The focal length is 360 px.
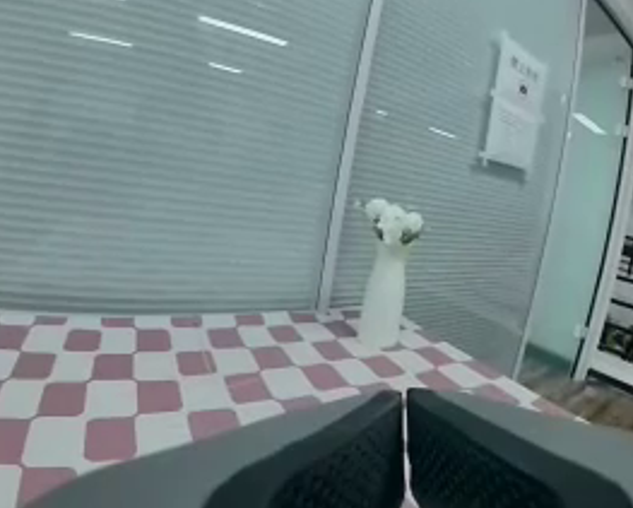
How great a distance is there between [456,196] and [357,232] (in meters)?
0.39

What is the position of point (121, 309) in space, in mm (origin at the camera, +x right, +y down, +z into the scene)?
(-423, 125, 775)

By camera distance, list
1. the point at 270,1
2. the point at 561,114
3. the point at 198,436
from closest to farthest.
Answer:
1. the point at 198,436
2. the point at 270,1
3. the point at 561,114

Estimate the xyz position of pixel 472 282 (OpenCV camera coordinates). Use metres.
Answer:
(0.567, 0.117, 1.253)

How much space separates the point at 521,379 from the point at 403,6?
5.918ft

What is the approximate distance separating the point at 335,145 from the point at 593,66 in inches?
62.77

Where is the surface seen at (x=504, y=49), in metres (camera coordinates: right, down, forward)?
(0.638, -0.713, 1.024)

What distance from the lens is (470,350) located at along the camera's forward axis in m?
1.35

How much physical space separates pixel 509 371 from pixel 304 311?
118.3 centimetres

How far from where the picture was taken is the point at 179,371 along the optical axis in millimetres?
603

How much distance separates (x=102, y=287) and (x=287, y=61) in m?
0.64

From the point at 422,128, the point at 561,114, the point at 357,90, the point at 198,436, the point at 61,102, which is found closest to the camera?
the point at 198,436

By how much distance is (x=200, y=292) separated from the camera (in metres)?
0.85

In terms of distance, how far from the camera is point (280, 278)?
918 millimetres

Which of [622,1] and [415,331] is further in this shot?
[622,1]

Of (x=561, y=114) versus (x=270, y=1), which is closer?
(x=270, y=1)

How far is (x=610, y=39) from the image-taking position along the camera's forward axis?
139.6cm

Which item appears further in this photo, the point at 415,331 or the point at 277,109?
the point at 415,331

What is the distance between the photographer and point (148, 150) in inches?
28.35

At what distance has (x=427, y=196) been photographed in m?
1.05

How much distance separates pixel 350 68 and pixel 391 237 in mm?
459

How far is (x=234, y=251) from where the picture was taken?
2.806 ft

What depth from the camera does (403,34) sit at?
869 mm
